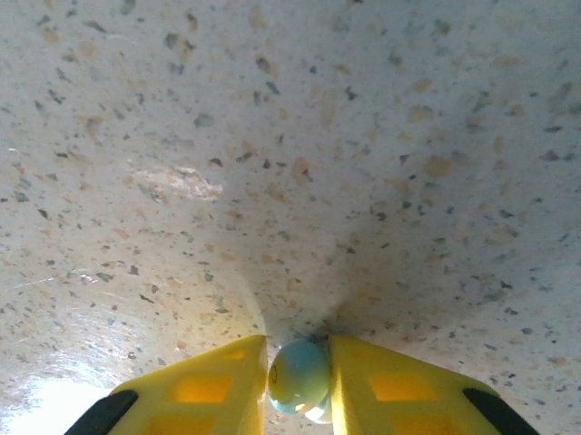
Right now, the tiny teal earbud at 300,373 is 0.4 inches from the gripper tips.
